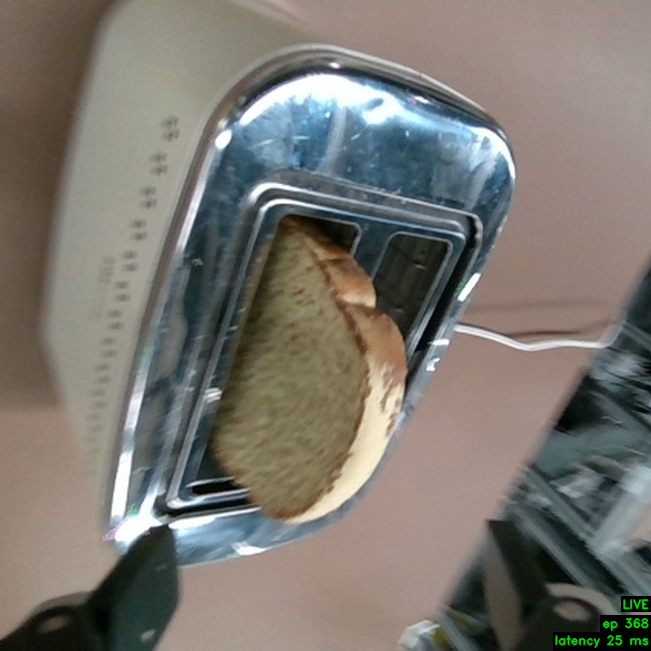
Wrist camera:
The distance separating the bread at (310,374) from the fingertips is 6 centimeters.
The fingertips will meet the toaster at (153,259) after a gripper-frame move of 6 centimeters to the left, 8 centimeters up and 5 centimeters forward.
